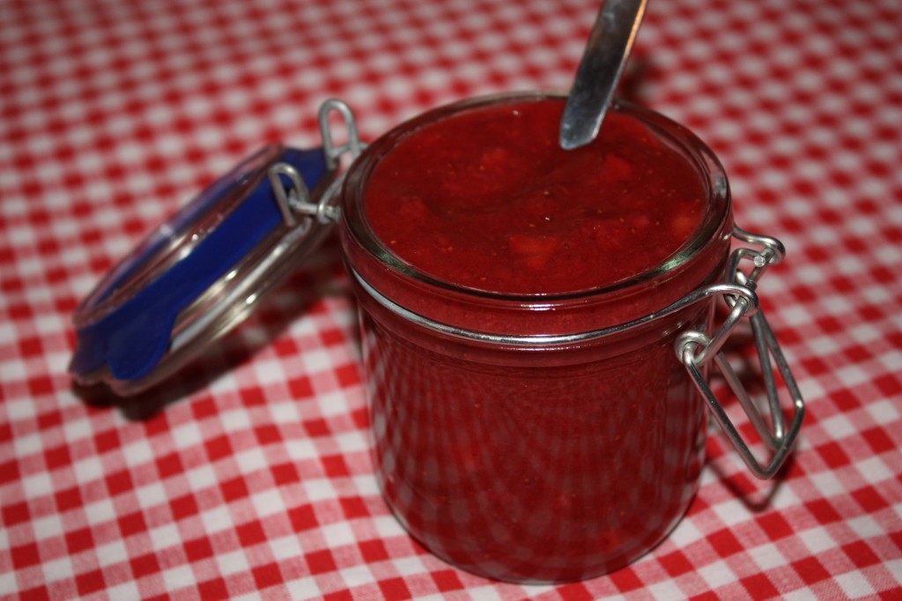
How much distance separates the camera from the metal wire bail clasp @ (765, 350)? 41.7 centimeters
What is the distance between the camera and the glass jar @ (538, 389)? 37.7 centimeters
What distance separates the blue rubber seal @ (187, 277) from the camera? 41.9 centimeters
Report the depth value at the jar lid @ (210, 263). 41.6 centimeters
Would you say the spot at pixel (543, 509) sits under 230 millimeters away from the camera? no
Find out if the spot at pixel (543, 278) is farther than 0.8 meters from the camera no
